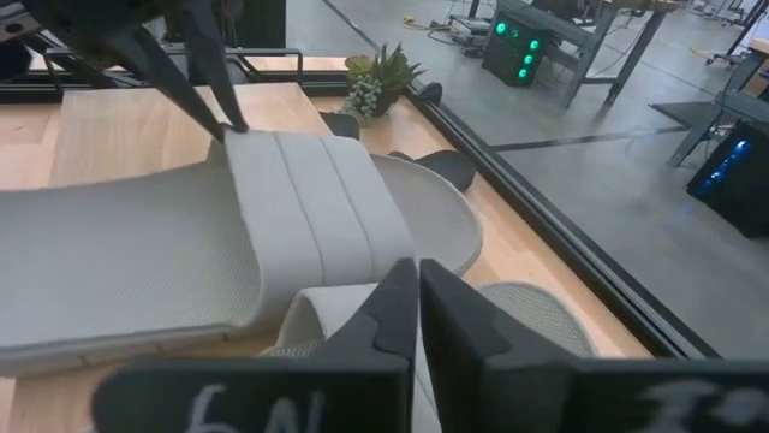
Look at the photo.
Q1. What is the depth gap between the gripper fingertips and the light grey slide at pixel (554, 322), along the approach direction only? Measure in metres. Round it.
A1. 0.06 metres.

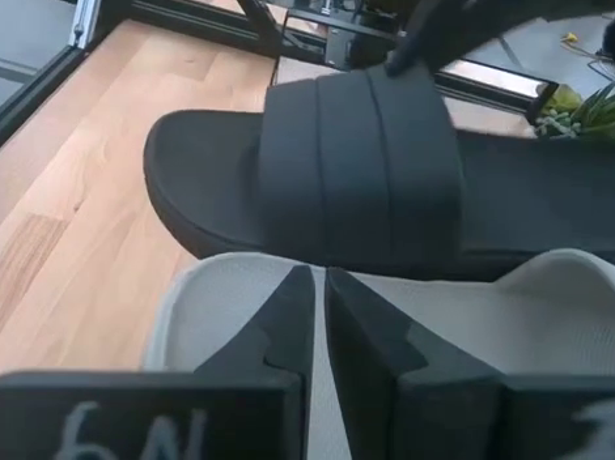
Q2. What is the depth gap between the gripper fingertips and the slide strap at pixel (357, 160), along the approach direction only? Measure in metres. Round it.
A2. 0.05 metres.

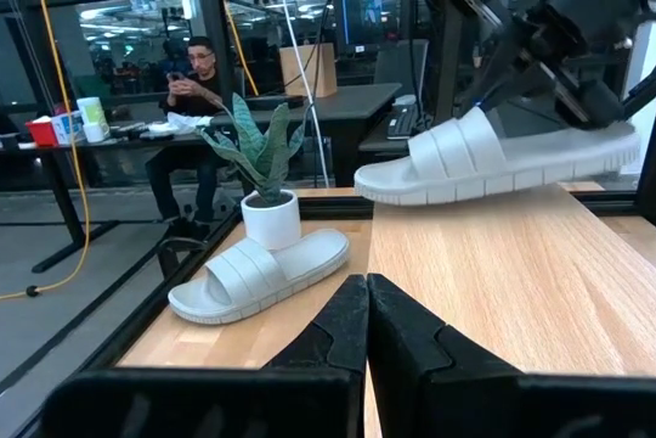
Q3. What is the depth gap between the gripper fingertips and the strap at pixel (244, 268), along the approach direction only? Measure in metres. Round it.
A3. 0.36 metres.

